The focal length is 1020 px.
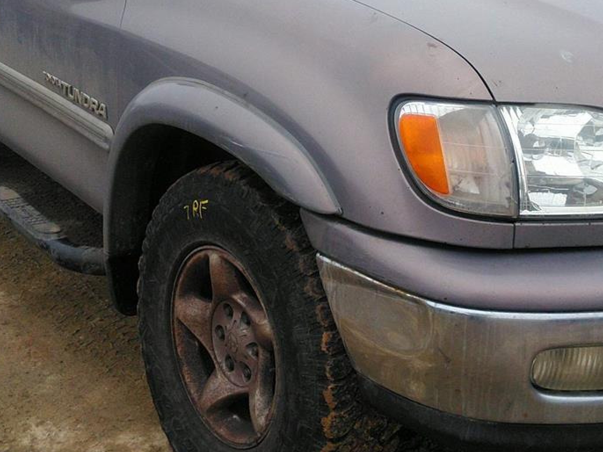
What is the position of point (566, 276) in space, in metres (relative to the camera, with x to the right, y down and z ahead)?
(0.48, 0.09, 1.84)

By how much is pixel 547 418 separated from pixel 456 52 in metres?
0.71

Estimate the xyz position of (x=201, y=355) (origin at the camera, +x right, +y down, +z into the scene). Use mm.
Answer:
(-249, 321, 2587)

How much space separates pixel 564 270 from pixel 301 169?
1.77 ft

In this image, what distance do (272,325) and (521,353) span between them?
0.57 metres

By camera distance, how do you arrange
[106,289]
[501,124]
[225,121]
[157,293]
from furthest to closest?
1. [106,289]
2. [157,293]
3. [225,121]
4. [501,124]

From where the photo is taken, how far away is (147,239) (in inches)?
102

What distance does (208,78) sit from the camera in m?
2.31

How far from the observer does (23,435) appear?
2.92 m

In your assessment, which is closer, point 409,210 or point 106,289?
point 409,210

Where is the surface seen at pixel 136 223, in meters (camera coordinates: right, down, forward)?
(-0.44, -0.01, 2.75)

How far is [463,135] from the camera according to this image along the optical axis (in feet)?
6.14

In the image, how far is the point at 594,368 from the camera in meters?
1.87

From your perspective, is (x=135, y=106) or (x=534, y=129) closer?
(x=534, y=129)

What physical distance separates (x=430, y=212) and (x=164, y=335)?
98 centimetres

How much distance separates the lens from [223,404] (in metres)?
2.51

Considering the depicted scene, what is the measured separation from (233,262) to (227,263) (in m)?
0.04

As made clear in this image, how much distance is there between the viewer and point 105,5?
9.00 ft

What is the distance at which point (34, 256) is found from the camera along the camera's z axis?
13.9ft

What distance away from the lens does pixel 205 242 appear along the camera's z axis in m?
2.36

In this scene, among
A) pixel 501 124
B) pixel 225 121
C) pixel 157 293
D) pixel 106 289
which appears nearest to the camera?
pixel 501 124

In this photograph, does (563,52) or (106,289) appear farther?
(106,289)

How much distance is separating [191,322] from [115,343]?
1043 mm
